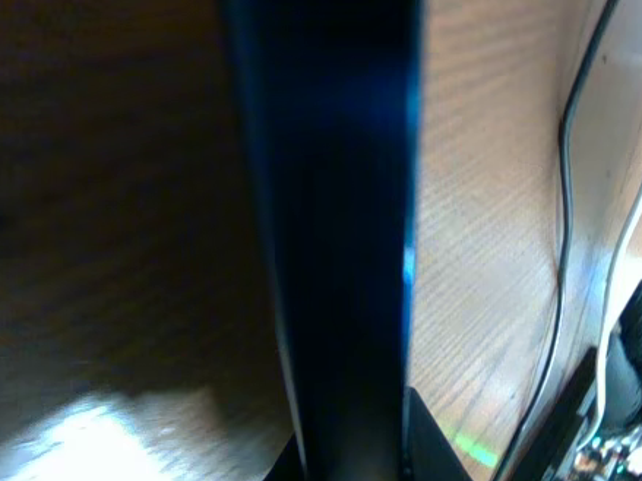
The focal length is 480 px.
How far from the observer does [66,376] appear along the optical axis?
3.06 inches

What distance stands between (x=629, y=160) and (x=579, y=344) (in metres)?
0.194

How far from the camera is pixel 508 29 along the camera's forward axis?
14.7 centimetres

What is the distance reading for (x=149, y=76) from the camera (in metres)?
0.073

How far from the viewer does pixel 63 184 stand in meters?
0.069

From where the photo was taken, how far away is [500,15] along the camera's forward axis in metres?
0.142

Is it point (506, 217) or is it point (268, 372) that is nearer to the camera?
point (268, 372)

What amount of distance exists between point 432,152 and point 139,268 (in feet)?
0.292

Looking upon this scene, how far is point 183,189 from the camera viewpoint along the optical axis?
8.3 cm

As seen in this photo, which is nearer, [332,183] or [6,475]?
[332,183]

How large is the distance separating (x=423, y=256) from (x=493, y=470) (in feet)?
0.845

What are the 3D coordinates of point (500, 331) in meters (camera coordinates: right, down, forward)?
(0.095, 0.048, 0.242)

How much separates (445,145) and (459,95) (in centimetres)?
1.5

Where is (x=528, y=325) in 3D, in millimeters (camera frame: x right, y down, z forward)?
(129, 53, 281)

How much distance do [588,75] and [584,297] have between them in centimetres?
23.9

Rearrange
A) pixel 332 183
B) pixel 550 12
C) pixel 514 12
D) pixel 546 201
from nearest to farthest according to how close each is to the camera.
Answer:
pixel 332 183, pixel 514 12, pixel 550 12, pixel 546 201

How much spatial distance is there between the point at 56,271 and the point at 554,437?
0.469 meters

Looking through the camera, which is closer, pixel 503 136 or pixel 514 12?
pixel 514 12

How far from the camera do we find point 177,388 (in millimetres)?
95

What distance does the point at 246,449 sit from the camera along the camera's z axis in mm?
115

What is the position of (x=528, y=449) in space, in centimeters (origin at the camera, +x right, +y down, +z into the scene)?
(18.4, 18.6, 40.0)

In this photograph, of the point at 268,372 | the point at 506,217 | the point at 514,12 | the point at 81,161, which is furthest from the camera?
the point at 506,217

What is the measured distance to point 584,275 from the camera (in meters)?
0.362
